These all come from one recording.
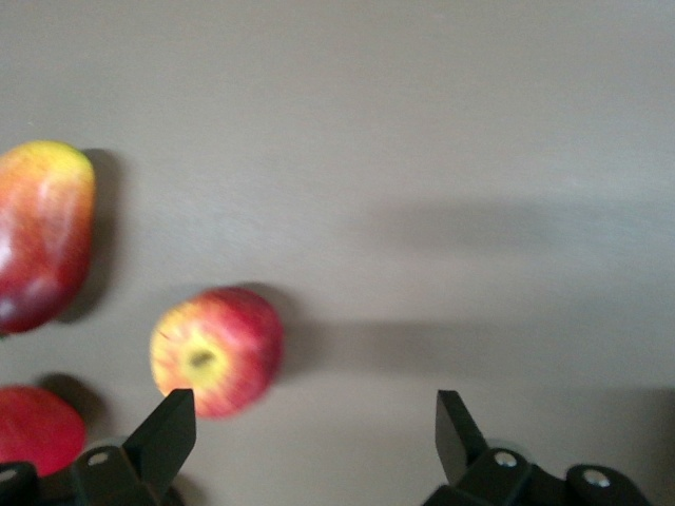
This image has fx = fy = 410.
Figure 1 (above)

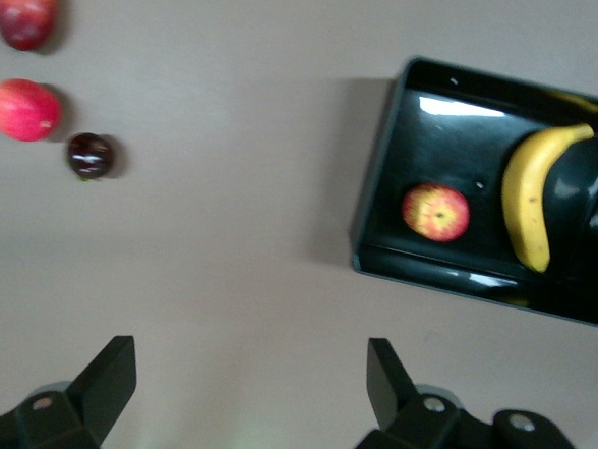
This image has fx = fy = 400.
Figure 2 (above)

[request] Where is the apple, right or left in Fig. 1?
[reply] Left
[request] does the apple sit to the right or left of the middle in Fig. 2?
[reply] Right
